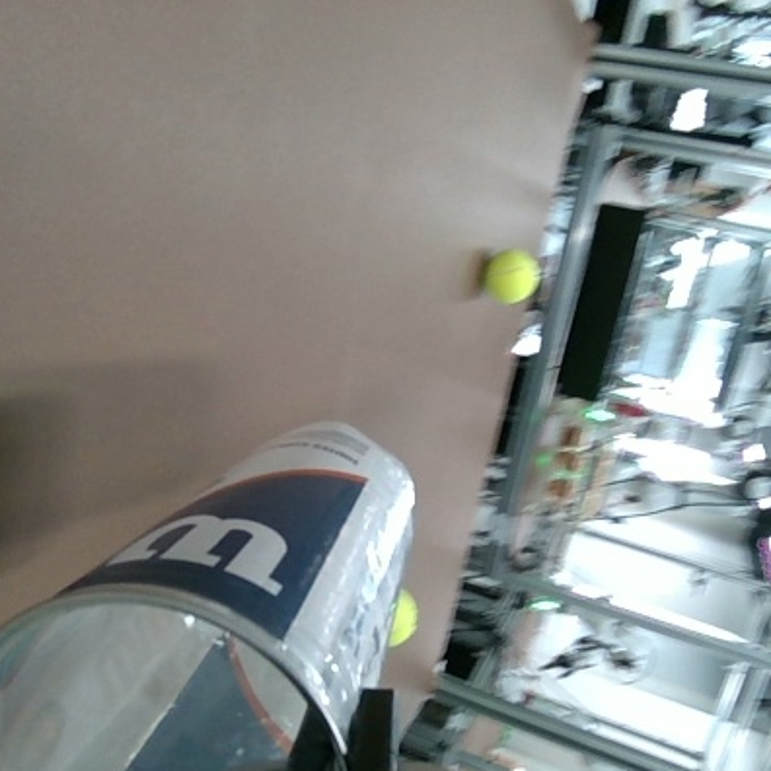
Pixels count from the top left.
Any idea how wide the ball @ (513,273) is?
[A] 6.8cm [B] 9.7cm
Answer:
A
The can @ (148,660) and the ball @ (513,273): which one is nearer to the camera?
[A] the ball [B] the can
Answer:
B
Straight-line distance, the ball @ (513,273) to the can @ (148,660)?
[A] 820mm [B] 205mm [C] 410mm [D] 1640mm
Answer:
A
